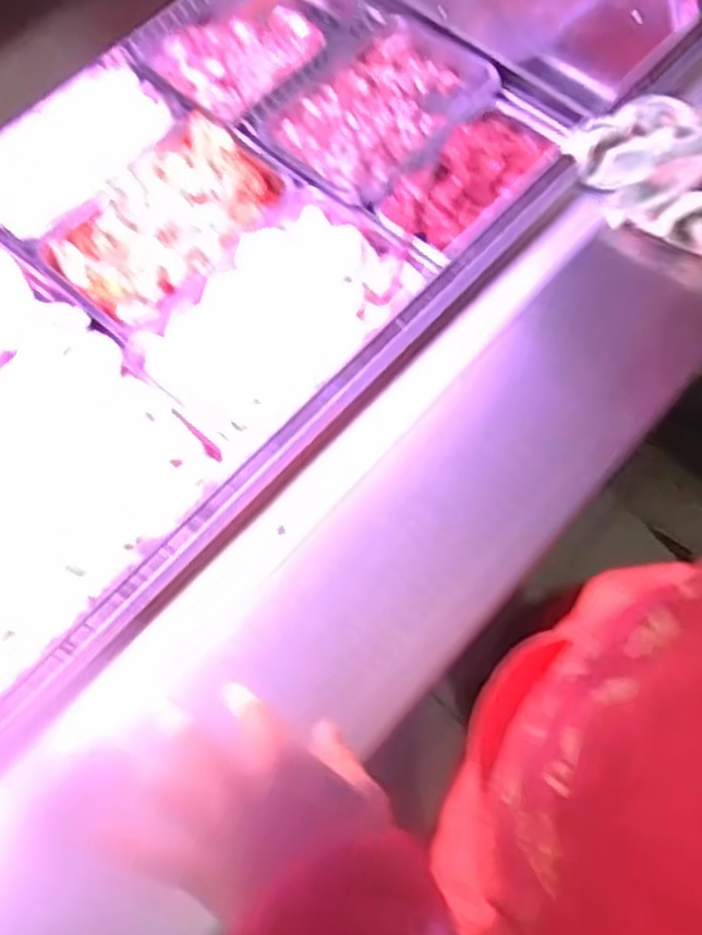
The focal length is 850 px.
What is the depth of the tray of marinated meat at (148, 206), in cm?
106.5
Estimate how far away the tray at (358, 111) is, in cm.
116.1
